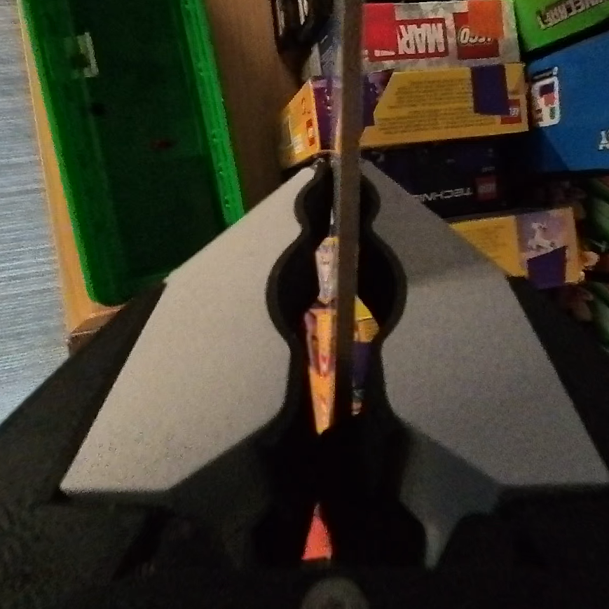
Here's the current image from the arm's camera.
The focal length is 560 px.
In camera coordinates, the spot at pixel column 479, row 0 has a depth of 337 mm.
Looking through the camera, the spot at pixel column 437, row 521 is about 74 mm away.
The distance from the camera to the spot at pixel column 3, row 157 is 1033 mm.
Taking depth into account, the spot at pixel column 606, row 159 and the spot at pixel column 425, row 323 are 269 mm apart.
From the viewpoint, the spot at pixel column 33, row 202 is farther than the spot at pixel column 425, row 323 by approximately 967 mm.
The depth at the spot at pixel column 606, row 159 is 294 mm.
The camera sees the spot at pixel column 92, row 222 at a depth of 388 mm.
